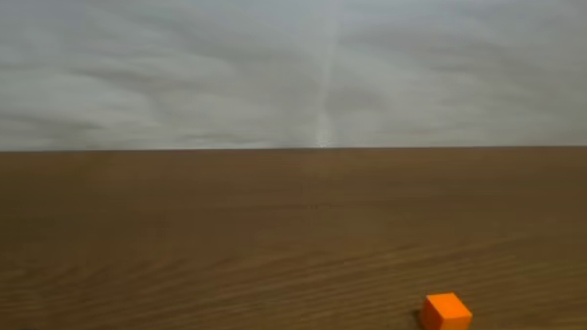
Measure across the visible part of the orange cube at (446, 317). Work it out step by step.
Actual span ≈ 3.7 cm
Opposite edges: (421, 317), (470, 317)
Span in pixels = 470 − 421 = 49 px
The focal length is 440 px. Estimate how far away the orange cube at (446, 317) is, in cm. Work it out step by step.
Depth = focal length × actual span / span in pixels = 440 × 3.7 / 49 = 33.2 cm
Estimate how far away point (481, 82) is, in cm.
67.9
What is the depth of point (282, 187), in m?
0.556
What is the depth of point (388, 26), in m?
0.605
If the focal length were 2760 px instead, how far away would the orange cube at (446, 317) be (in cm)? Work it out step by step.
Depth = focal length × actual span / span in pixels = 2760 × 3.7 / 49 = 208.4 cm
